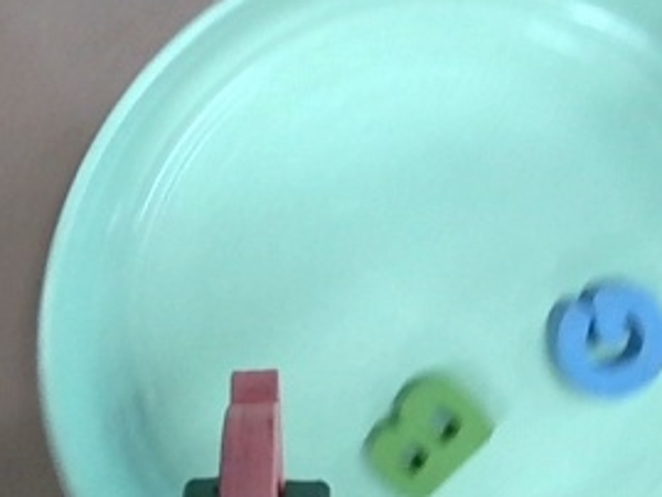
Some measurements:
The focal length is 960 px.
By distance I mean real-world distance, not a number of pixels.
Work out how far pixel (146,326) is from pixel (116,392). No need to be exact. Estimated: 2 centimeters.
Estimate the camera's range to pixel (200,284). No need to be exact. Around 24 centimeters.
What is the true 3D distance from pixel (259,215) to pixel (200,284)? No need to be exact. About 2 centimeters.
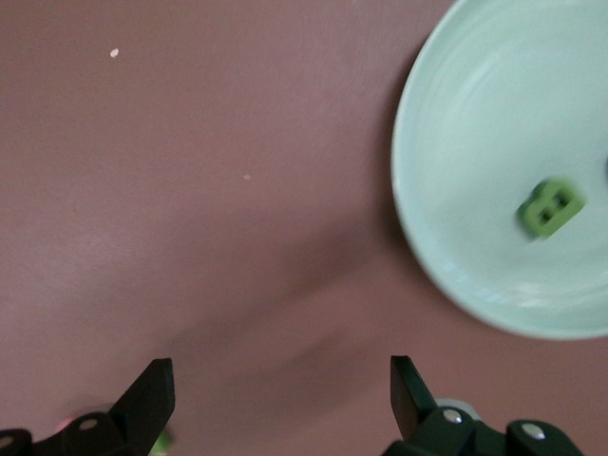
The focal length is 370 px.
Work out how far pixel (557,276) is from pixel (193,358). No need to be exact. Estimated: 22 centimeters.
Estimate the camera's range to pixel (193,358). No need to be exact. Around 23 centimeters.
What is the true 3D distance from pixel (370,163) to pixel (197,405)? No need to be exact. About 19 centimeters.
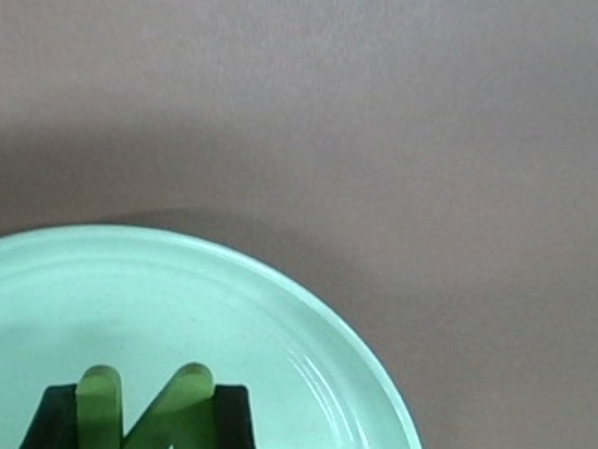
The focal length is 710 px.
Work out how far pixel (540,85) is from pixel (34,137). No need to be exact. Estimated: 16 centimeters.
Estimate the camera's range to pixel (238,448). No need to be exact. Around 13 centimeters.
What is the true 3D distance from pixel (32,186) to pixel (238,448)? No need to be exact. About 12 centimeters.
